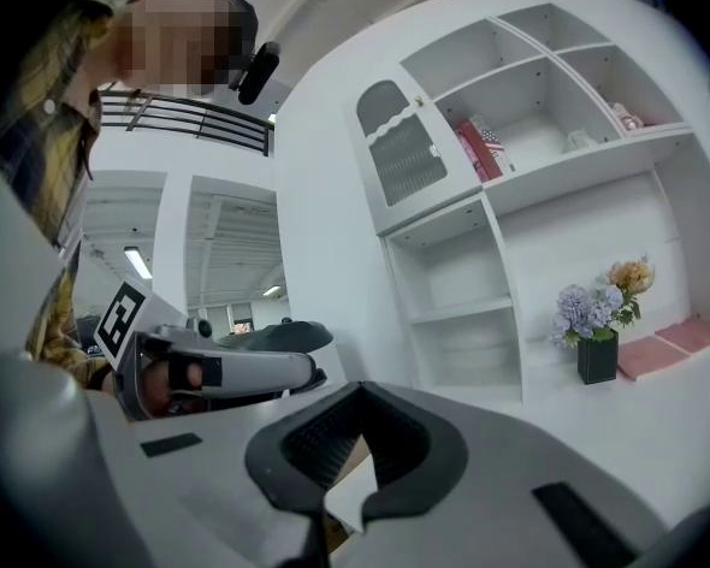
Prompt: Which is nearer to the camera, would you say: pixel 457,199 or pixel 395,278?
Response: Pixel 457,199

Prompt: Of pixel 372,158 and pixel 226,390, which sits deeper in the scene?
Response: Pixel 372,158

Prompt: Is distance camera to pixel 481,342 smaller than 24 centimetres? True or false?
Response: False

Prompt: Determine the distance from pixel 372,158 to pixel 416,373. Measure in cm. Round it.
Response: Approximately 65 centimetres

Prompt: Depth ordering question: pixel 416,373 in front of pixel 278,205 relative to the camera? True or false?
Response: True

